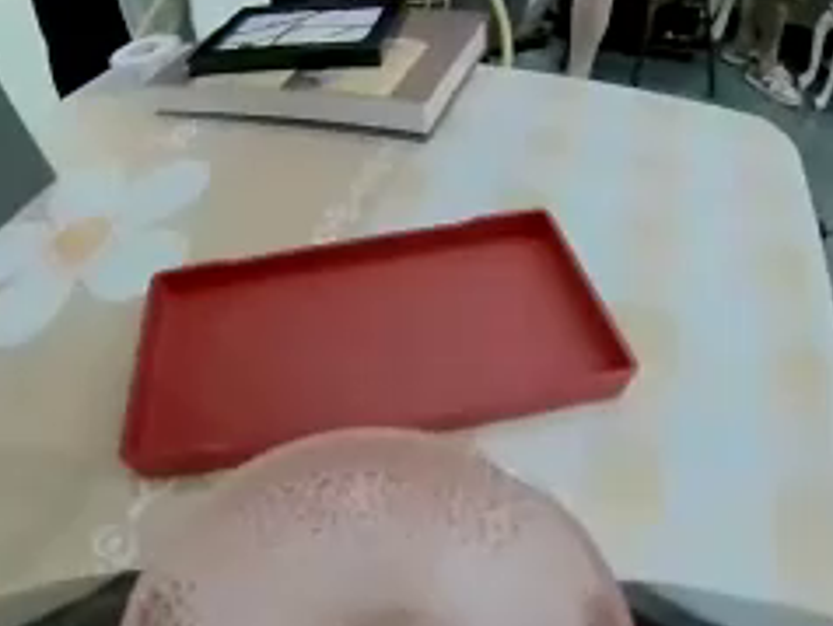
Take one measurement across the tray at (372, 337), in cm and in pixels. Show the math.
Actual span: about 20.5 cm
Opposite edges: (132, 381), (604, 299)
Span in the image = sqrt((604 - 132)^2 + (381 - 299)^2) = 479 px
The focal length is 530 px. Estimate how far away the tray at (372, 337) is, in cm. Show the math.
Depth = focal length * actual span / span in the image = 530 * 20.5 / 479 = 22.7 cm
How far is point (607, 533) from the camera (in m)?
0.162
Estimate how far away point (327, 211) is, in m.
0.291
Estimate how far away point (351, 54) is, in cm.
34.1
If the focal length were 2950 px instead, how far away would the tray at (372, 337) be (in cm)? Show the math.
Depth = focal length * actual span / span in the image = 2950 * 20.5 / 479 = 126.3 cm
